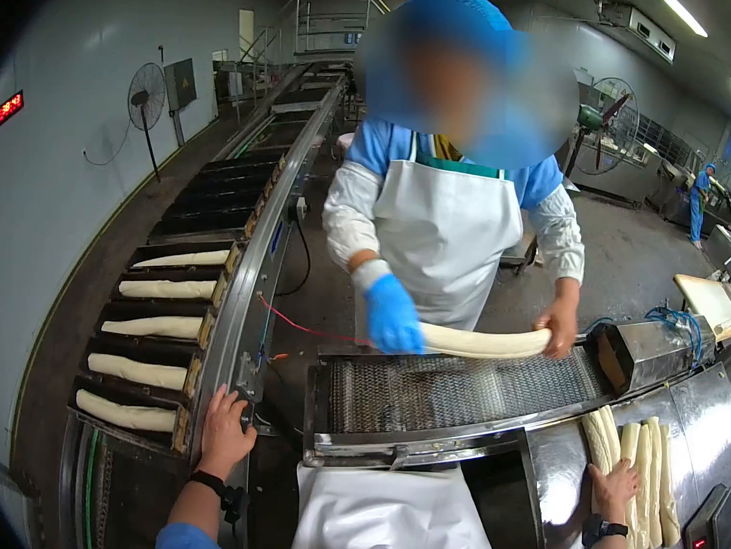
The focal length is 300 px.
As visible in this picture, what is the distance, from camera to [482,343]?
471mm

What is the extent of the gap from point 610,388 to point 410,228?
665 millimetres

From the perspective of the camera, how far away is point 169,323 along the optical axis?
1.737 feet

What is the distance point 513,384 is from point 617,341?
0.317 meters

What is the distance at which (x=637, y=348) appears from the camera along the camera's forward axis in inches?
19.00

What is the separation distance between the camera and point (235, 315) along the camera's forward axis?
0.642 meters

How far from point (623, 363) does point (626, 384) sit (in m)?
0.057

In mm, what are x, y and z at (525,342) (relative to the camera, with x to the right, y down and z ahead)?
(279, 119, 458)

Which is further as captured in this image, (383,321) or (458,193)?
(458,193)

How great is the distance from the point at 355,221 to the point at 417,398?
37.5cm

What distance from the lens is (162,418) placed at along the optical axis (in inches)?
15.56

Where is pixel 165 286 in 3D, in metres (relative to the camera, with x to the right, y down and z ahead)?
(-0.503, 0.023, 0.620)

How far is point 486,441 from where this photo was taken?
64.3 cm

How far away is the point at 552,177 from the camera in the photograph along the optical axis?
1.725 ft

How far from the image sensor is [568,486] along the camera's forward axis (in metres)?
0.384

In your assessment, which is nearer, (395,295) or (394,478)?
(395,295)

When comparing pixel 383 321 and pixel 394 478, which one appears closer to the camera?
pixel 383 321

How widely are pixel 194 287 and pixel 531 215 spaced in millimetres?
806

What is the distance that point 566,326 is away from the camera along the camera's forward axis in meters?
0.448

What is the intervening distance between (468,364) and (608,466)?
42.7 cm

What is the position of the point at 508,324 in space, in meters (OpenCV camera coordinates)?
(0.871, 0.299, 1.649)
